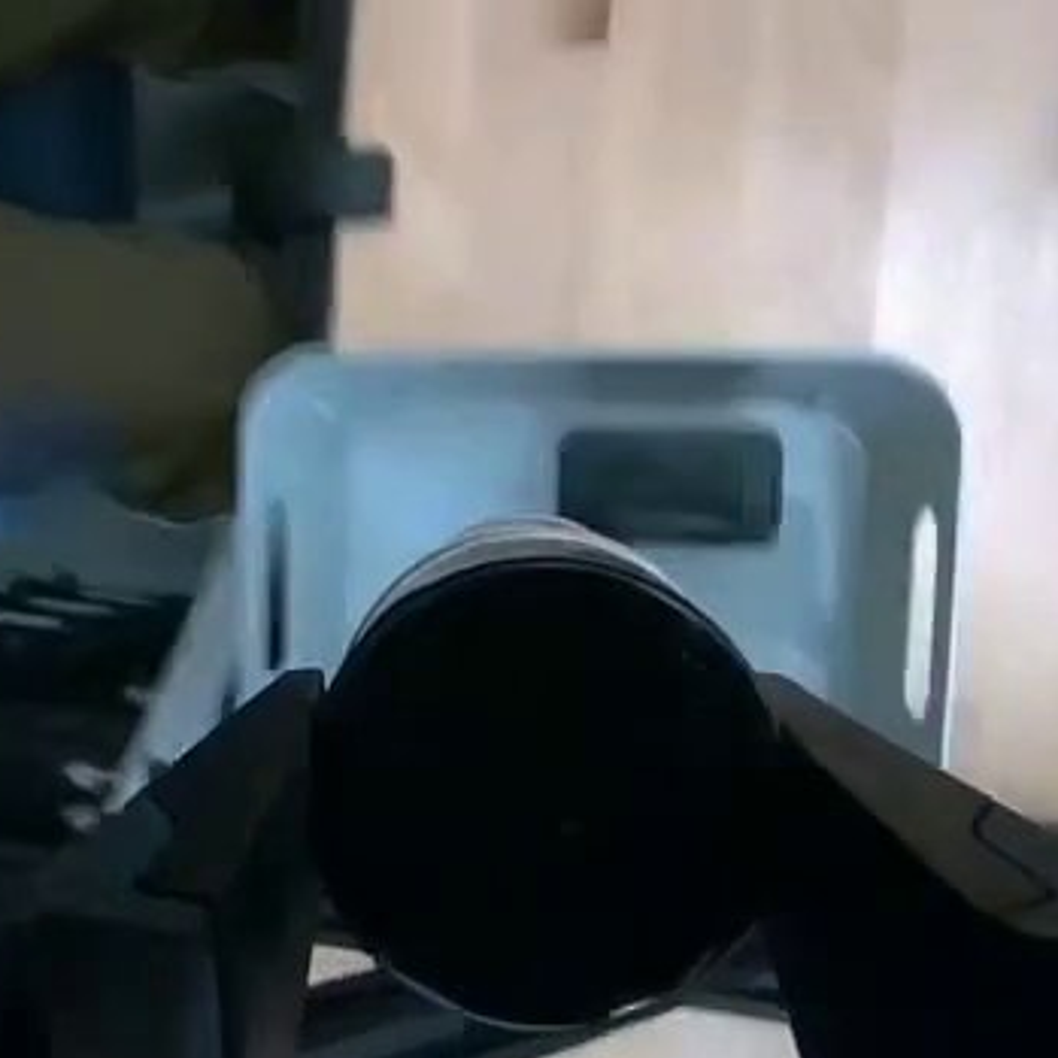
For the small dark block at (668, 474) versus the dark-lidded spice jar in the camera frame, the vertical direction is up.
the depth move for the small dark block at (668, 474) to reach the dark-lidded spice jar, relative to the camera, is closer
